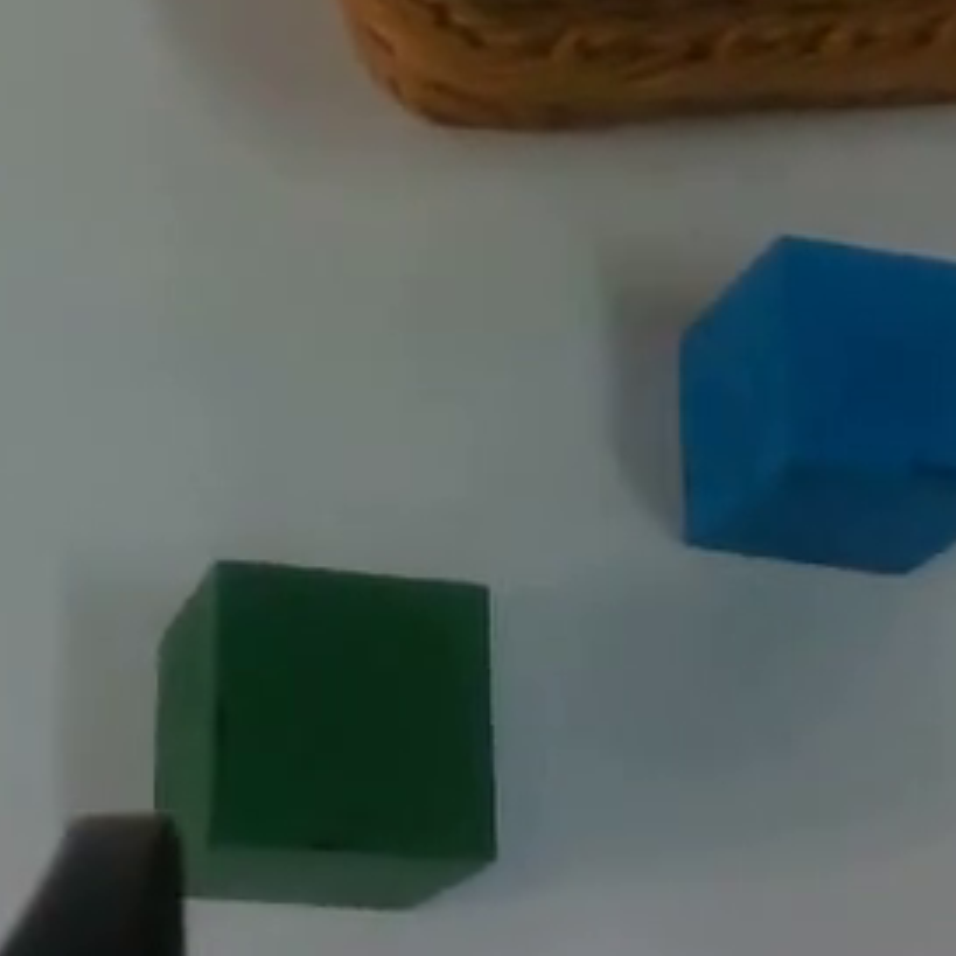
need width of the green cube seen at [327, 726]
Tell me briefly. Something like 6.1 centimeters.
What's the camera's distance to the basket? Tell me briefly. 40.7 centimeters, roughly.
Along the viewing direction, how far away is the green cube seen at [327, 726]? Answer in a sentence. The camera is 35.8 centimeters from the green cube seen at [327, 726].
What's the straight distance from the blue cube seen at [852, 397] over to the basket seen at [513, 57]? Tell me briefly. ~9.2 centimeters
